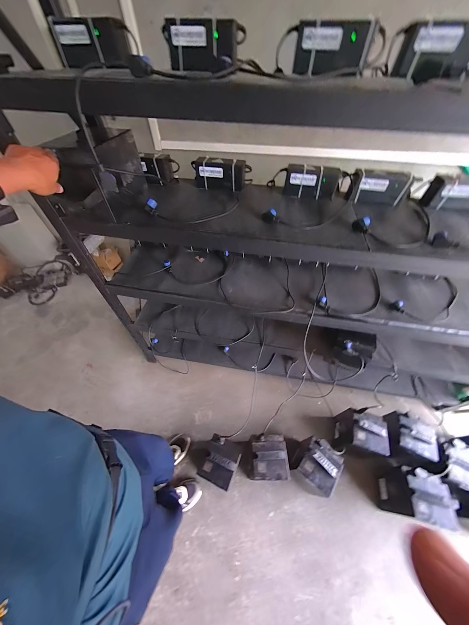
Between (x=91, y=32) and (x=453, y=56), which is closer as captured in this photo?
(x=453, y=56)

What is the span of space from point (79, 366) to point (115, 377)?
284mm

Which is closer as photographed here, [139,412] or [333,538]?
[333,538]

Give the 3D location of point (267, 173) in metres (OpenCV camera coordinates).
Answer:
(0.216, -0.912, 1.362)

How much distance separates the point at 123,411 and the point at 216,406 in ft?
1.84

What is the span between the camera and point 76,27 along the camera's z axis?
0.53 metres

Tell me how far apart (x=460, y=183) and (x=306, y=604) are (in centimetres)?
162.2

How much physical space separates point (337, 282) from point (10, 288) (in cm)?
255.1

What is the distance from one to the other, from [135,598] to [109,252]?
2107 millimetres

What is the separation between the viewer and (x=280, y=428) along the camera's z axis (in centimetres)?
121.8

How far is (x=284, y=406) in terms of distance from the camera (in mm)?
1280

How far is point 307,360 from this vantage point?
100.1cm

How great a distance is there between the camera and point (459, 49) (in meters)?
0.46

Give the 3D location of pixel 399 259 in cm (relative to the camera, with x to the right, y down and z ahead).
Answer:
(45.1, -14.3, 56.5)

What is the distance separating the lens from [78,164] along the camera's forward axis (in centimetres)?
52.7

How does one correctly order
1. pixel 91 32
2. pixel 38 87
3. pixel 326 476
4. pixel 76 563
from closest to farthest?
pixel 76 563, pixel 38 87, pixel 91 32, pixel 326 476

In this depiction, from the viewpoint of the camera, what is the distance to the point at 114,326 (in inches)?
63.45

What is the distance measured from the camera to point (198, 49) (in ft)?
1.85

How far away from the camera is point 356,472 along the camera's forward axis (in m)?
1.06

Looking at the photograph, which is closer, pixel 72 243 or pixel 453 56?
pixel 453 56

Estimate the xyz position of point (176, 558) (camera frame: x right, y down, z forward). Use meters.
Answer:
(-0.245, 1.035, 0.871)

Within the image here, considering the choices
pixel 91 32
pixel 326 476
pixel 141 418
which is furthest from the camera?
pixel 141 418

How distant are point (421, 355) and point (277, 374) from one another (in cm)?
72.5
